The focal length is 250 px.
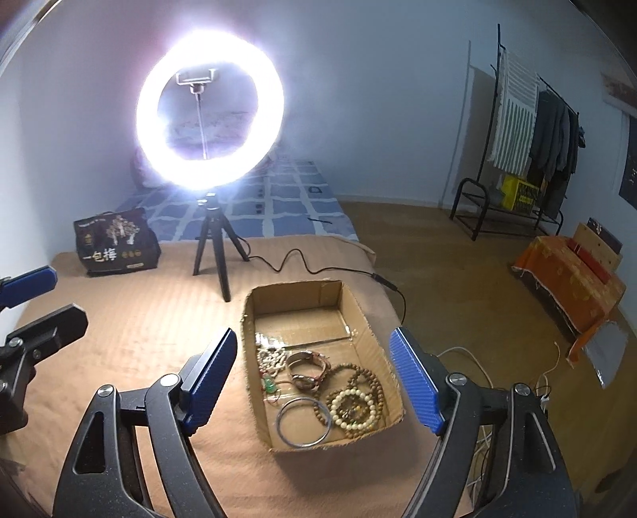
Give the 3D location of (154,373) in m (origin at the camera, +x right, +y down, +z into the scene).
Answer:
(-0.251, 0.170, 0.299)

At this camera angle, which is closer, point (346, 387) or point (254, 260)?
point (346, 387)

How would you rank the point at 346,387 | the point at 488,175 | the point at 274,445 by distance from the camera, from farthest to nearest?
the point at 488,175
the point at 346,387
the point at 274,445

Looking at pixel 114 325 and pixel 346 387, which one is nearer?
pixel 346 387

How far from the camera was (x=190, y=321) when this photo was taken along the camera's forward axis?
39.6 cm

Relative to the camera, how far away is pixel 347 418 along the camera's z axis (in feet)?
0.878

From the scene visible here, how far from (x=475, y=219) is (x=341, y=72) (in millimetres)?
1565

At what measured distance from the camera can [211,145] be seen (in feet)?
1.103

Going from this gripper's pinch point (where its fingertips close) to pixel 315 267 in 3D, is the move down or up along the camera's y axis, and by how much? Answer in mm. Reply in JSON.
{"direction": "up", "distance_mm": 30}

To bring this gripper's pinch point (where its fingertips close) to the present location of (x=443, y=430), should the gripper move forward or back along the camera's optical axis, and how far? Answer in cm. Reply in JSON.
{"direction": "back", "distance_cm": 7.2}

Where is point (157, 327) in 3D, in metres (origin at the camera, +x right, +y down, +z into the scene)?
(-0.285, 0.114, 0.373)

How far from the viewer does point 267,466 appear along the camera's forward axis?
220mm

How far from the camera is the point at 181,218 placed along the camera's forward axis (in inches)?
28.95

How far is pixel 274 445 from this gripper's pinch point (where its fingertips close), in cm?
22.4

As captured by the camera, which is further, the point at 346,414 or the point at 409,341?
the point at 346,414

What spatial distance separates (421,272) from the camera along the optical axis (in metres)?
1.133

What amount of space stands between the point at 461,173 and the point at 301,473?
2203 mm

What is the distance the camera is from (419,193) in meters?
1.803

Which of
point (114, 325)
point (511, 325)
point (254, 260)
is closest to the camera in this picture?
point (114, 325)

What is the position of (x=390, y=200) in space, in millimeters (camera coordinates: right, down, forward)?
(604, -505, 1816)

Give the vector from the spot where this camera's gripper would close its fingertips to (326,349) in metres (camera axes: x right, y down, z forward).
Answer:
(0.020, 0.096, 0.240)

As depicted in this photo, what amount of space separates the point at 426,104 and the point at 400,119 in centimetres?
26.2

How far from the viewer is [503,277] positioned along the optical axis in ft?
3.673

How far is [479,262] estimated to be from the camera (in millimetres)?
1230

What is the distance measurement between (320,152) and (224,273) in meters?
1.361

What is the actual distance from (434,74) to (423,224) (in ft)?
3.812

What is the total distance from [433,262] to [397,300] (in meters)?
0.412
